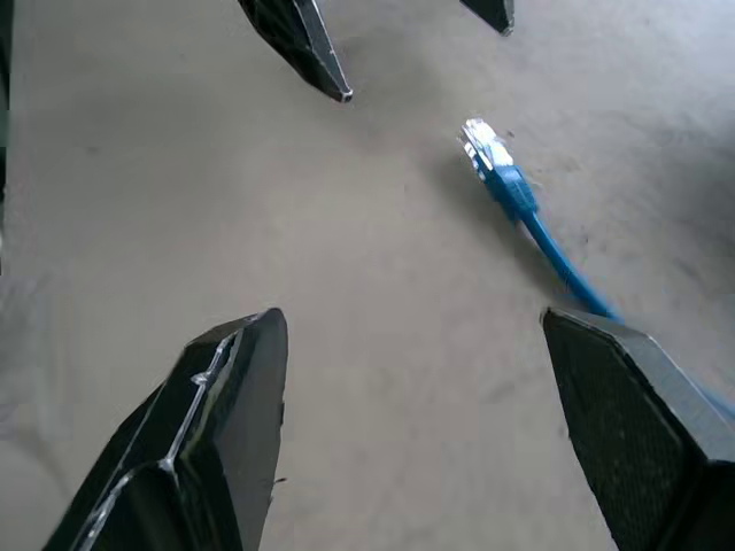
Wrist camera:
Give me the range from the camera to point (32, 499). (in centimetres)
approx. 12.1 centimetres

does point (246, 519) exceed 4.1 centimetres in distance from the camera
yes

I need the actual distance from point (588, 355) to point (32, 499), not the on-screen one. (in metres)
approx. 0.143 metres

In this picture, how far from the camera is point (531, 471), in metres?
approx. 0.118 metres

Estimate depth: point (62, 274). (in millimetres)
approx. 154 millimetres

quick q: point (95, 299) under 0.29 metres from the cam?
yes

